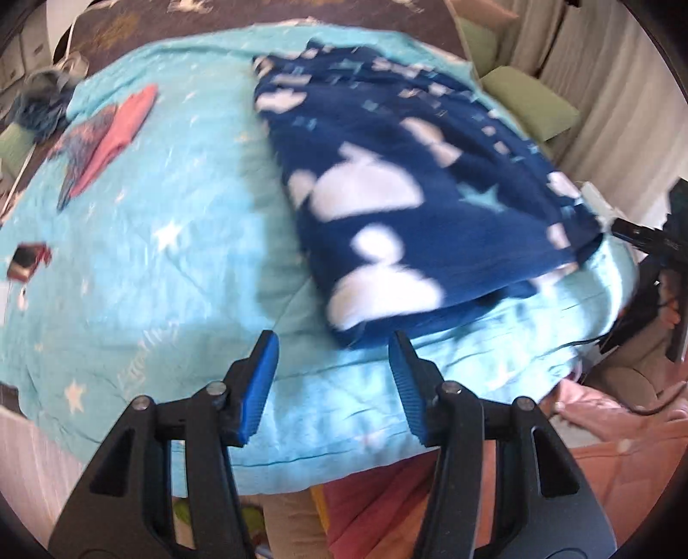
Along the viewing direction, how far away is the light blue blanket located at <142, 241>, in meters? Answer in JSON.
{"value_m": 0.16}
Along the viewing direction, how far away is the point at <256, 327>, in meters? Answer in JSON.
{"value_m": 0.14}
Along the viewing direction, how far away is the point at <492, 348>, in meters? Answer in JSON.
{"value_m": 0.15}
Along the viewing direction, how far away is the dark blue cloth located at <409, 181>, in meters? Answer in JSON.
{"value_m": 0.16}
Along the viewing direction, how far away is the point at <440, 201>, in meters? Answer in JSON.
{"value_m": 0.16}
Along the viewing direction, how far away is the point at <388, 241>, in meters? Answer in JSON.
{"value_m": 0.13}
